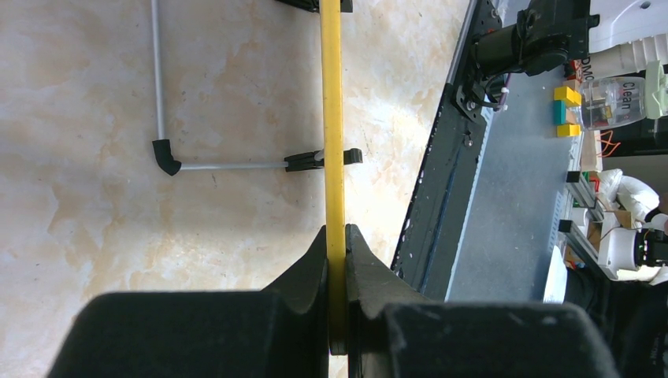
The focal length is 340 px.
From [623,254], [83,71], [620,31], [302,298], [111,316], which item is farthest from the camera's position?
[623,254]

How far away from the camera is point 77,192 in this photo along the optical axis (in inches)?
8.09

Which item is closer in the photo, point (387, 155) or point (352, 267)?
point (352, 267)

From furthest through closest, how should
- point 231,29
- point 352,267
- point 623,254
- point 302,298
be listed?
1. point 623,254
2. point 231,29
3. point 352,267
4. point 302,298

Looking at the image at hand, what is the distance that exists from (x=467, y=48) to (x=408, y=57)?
0.135 metres

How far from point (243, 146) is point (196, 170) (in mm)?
42

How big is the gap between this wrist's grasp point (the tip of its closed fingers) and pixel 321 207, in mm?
181

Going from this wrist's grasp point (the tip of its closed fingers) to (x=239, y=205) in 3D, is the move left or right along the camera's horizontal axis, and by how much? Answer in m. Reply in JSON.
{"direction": "left", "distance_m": 0.081}

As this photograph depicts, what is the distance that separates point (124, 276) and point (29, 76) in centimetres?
13.0

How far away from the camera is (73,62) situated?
0.203 m

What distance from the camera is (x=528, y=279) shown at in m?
0.668

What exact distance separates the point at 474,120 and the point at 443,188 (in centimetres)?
12.7

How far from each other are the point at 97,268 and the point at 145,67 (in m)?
0.136

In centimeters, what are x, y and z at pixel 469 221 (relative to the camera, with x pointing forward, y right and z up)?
(50.7, 19.3, -4.9)

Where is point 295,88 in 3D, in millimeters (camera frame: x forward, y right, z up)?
(308, -40, 91)

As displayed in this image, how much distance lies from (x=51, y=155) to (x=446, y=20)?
46.7 cm

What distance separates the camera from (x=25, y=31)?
7.46 inches

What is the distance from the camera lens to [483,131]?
53.1 cm

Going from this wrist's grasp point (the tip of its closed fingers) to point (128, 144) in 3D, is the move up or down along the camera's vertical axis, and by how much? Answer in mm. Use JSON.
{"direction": "up", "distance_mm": 49}

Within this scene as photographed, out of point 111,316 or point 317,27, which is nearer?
point 111,316

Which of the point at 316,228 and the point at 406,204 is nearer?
the point at 316,228

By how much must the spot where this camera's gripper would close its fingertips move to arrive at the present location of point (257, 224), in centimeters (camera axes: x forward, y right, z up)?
(13.7, -6.9, -1.0)

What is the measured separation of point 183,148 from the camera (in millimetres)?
245

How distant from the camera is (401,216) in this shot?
0.410 meters

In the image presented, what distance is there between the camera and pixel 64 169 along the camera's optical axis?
0.660 ft

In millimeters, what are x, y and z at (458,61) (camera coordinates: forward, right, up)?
(483, 169, 182)

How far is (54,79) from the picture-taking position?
198 mm
